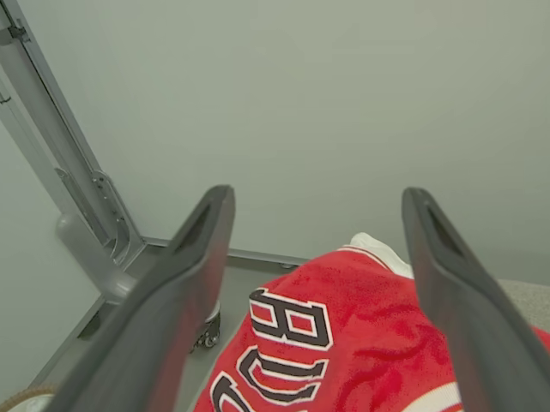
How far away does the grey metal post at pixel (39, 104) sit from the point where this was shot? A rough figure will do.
63 cm from the camera.

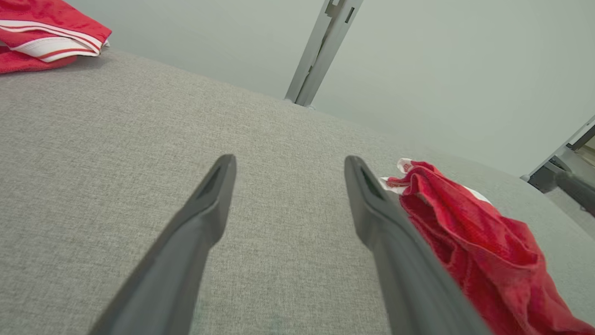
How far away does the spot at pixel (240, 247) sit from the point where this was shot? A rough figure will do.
19 cm from the camera.

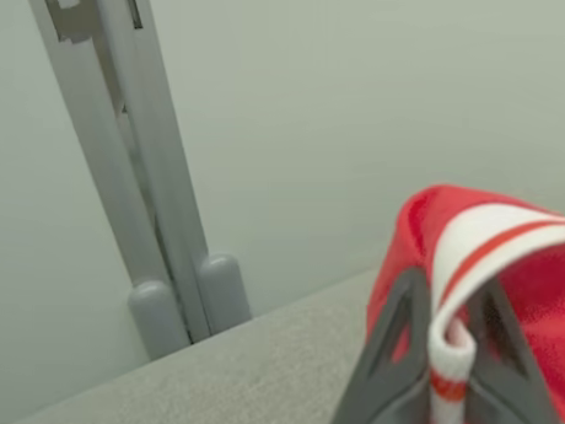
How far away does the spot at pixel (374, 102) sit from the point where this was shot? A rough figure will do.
64 cm from the camera.

